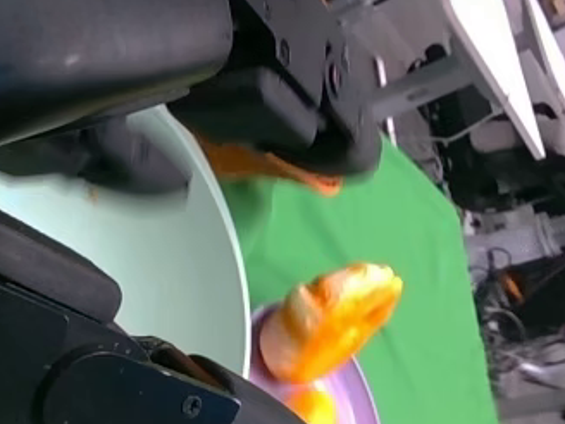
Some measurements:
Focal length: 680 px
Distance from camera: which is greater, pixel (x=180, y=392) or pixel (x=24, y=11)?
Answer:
Pixel (x=180, y=392).
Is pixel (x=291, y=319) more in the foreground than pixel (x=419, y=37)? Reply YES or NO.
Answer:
YES.
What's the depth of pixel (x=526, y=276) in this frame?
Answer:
297.6 cm.
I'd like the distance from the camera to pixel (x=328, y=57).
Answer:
11.7 cm.
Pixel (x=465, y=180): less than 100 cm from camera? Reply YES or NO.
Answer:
NO.
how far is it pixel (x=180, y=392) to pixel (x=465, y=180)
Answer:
208.5 cm.
